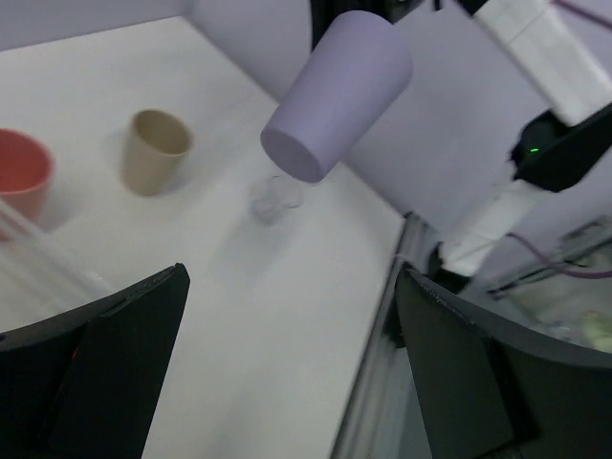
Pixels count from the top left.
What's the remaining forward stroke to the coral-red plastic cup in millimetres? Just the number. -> 215
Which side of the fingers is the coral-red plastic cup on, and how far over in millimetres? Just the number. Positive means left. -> 286
